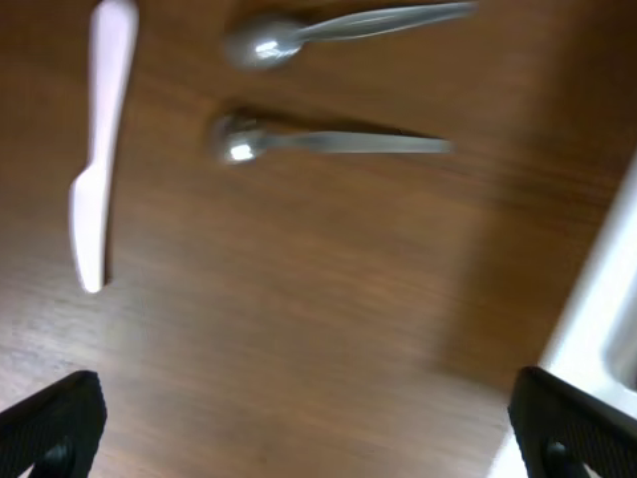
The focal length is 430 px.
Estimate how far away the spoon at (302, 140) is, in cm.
24.6
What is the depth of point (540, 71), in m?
0.226
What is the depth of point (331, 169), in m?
0.248
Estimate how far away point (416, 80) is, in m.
0.233
